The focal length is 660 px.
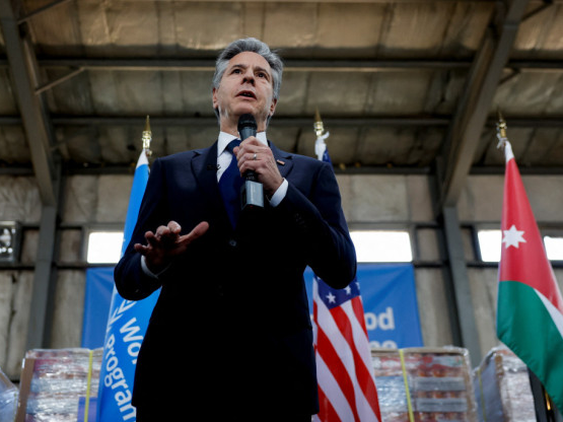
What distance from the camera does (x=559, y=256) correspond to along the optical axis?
8317 millimetres

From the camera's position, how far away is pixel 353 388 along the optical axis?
3543 mm

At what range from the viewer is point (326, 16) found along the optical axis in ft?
23.0

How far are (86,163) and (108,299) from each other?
214 centimetres

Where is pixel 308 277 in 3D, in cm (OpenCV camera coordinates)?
(31, 76, 751)

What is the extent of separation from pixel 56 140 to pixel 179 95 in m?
1.71

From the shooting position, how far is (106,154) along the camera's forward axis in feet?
27.9

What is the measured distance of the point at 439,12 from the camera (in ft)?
23.1

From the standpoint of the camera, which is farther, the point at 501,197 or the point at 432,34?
the point at 501,197

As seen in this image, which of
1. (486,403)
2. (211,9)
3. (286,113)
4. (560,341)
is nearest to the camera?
(560,341)

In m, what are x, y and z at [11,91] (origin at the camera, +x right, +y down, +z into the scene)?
(-3.12, -1.38, 7.49)

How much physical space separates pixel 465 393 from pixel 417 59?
4410 millimetres

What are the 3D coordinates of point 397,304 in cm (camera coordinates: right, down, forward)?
(131, 106, 749)

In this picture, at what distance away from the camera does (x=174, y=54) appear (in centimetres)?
726

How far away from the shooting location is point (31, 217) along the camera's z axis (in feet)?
26.6

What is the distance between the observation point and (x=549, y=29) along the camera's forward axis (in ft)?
23.9

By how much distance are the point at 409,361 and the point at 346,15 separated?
4.10 metres

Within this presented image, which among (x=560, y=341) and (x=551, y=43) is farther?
(x=551, y=43)

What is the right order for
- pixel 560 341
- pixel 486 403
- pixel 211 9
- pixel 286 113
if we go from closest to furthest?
pixel 560 341
pixel 486 403
pixel 211 9
pixel 286 113

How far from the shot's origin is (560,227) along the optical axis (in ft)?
27.9

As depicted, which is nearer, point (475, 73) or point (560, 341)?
point (560, 341)

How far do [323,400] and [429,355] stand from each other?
117 cm

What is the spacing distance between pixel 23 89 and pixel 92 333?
107 inches
